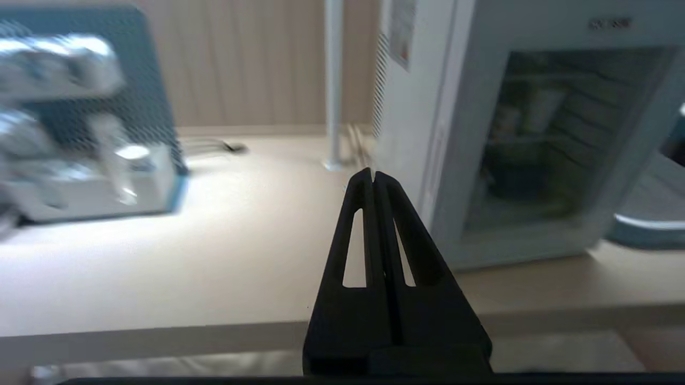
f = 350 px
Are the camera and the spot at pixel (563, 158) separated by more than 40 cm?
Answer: yes
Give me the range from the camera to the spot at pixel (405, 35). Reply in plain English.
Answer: The camera sees the spot at pixel (405, 35) at a depth of 57.8 cm.
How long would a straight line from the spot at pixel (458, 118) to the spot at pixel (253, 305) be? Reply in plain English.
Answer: The Euclidean distance from the spot at pixel (458, 118) to the spot at pixel (253, 305) measures 43.2 cm.
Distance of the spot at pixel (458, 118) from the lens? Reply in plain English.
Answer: From the lens, the spot at pixel (458, 118) is about 45.5 cm away.
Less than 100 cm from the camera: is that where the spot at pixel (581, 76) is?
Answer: yes
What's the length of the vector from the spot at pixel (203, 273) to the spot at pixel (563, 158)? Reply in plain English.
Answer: From the spot at pixel (203, 273) to the spot at pixel (563, 158) it is 73.0 cm.
